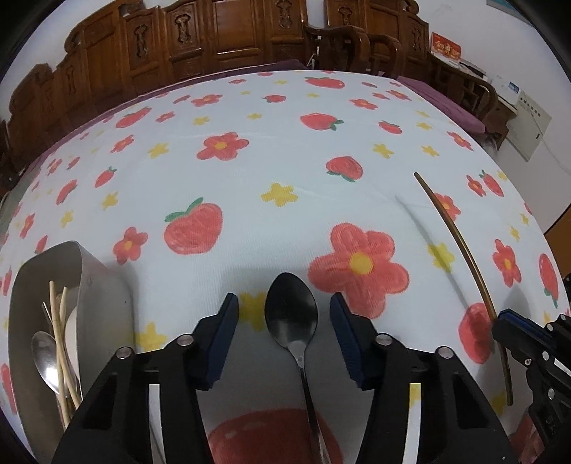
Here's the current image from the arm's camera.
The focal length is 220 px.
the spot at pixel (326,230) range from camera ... 16 cm
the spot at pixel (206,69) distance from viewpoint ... 74 cm
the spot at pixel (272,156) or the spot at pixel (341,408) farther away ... The spot at pixel (272,156)
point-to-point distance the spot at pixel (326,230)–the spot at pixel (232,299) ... 8 cm
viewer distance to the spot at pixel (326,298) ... 13 cm
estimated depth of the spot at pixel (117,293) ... 11 cm
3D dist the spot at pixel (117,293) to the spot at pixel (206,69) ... 109 cm
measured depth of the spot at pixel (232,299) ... 11 cm
